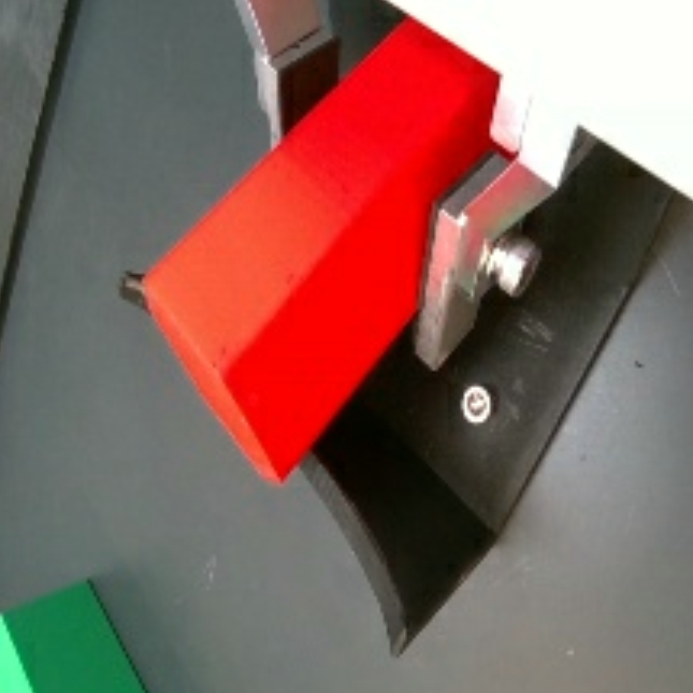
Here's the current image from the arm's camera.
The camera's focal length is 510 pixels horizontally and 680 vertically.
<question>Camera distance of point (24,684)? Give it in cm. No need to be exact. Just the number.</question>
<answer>24</answer>
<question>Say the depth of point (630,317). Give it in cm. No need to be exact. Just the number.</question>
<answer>15</answer>
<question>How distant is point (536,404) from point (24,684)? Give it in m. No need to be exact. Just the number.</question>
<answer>0.26</answer>
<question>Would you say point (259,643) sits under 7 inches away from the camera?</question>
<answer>no</answer>
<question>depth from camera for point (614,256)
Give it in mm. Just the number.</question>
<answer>148</answer>
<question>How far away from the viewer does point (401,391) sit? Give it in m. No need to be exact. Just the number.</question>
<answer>0.18</answer>
